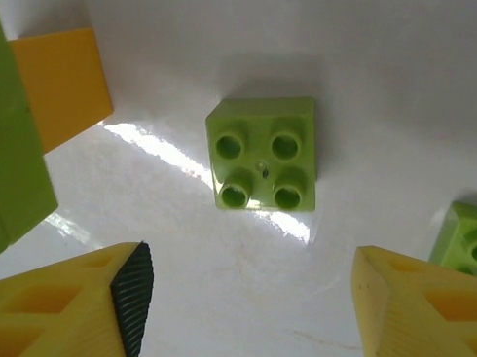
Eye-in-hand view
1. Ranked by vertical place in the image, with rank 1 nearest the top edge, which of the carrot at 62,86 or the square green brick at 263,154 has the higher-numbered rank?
The square green brick
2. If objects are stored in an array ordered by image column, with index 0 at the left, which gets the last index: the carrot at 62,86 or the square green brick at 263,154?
The square green brick
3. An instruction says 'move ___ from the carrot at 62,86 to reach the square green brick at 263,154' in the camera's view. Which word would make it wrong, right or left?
Left
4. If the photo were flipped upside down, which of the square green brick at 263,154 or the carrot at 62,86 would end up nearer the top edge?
The square green brick
